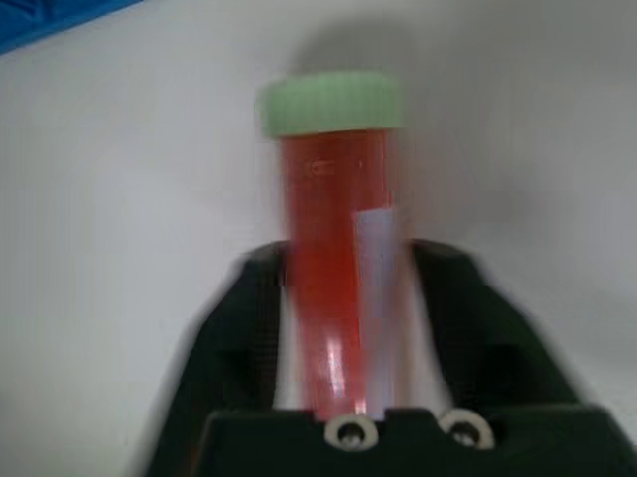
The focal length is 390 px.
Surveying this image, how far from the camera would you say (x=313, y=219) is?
0.10 metres

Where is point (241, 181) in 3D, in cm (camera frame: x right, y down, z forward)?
(-2.3, -1.8, 12.3)

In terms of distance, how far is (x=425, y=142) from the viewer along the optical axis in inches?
4.24

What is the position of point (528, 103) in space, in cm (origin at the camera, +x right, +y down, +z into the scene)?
(5.6, -3.5, 10.3)

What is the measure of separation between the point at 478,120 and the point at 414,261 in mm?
42

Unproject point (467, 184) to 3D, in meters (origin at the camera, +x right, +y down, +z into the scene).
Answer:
(0.042, -0.015, 0.107)

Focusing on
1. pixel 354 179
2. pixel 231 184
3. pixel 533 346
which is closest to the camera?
pixel 533 346

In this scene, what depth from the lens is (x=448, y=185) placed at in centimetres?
10.8

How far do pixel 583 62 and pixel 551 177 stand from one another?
1.16 inches

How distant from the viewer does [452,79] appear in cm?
10.4

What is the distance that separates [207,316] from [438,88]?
0.271 ft

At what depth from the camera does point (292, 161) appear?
0.323 feet

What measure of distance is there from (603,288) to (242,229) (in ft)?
0.34

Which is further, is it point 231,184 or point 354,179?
point 231,184

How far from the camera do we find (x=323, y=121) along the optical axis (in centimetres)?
8.5

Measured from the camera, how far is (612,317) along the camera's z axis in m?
0.11

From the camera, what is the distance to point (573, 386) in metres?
0.06

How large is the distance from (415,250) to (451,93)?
43 millimetres

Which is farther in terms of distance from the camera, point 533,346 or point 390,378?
point 390,378

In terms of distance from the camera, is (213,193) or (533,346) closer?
(533,346)

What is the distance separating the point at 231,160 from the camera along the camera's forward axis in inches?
4.81

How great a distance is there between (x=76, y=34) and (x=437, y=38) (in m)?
0.11

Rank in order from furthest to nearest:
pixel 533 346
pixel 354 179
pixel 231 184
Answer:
pixel 231 184, pixel 354 179, pixel 533 346
